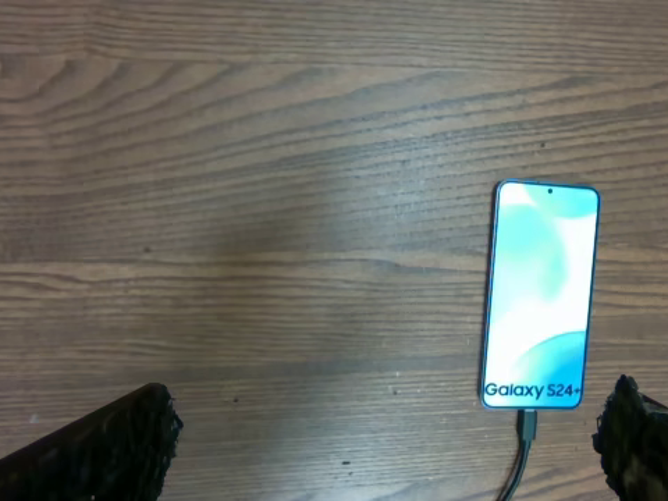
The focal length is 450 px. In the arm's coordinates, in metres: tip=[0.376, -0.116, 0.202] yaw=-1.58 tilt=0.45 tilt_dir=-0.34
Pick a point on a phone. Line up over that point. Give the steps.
Phone: at (544, 213)
Spot straight below the gripper: (345, 291)
Offset right in the image ≈ 0.135 m
Offset up in the image ≈ 0.053 m
Image right, in the arm's axes = (cos(yaw), sin(yaw)) = (cos(-1.58), sin(-1.58)) = (-0.009, -1.000)
Image up, in the arm's axes = (-sin(yaw), cos(yaw)) = (1.000, -0.009)
Move = offset right × image right + offset up × image up = 0.135 × (-0.009, -1.000) + 0.053 × (1.000, -0.009) = (0.052, -0.135) m
Target = tip + move = (0.376, -0.116) + (0.052, -0.135) = (0.428, -0.251) m
Length of the move = √(0.052² + (-0.135)²) = 0.145 m
Lined up before the move (within 0.02 m)? 0.145 ≥ 0.02, so no
